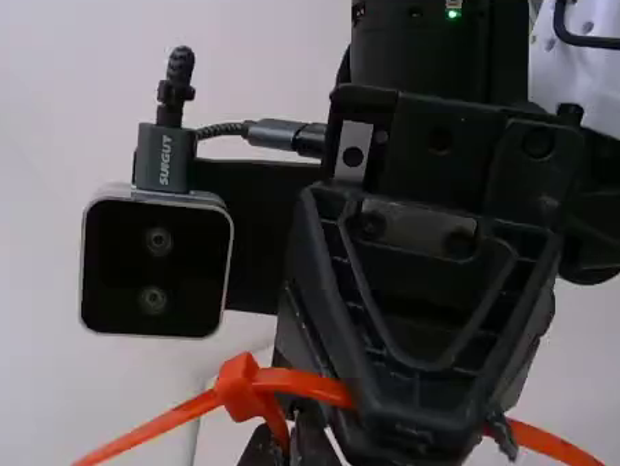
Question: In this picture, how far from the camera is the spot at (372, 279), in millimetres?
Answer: about 133 mm

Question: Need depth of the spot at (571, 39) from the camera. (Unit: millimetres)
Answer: about 244 mm

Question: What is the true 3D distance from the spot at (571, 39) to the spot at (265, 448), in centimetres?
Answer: about 23.6 cm

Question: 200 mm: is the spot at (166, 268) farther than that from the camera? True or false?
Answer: false

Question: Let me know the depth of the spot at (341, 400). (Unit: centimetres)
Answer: about 8.4 cm

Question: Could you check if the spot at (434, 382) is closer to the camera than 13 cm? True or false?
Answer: true

